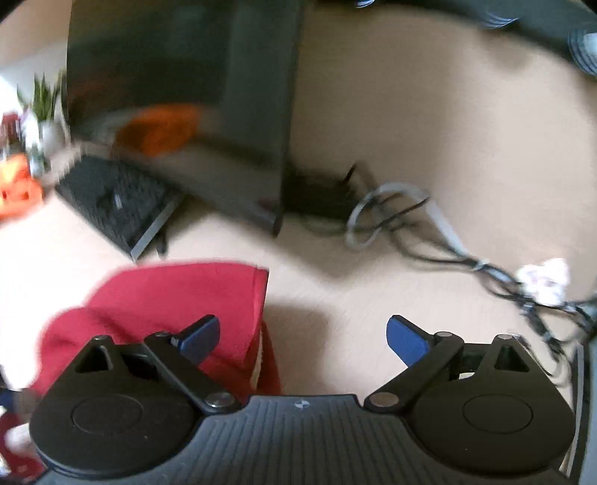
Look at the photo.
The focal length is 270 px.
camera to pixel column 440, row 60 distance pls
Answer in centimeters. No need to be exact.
21

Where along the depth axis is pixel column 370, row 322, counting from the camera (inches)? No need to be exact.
9

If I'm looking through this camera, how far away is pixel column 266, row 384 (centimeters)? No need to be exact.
19

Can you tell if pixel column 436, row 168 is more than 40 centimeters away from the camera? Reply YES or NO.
NO

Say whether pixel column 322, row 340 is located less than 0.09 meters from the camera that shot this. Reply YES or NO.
NO

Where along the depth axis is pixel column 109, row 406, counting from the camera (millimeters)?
42

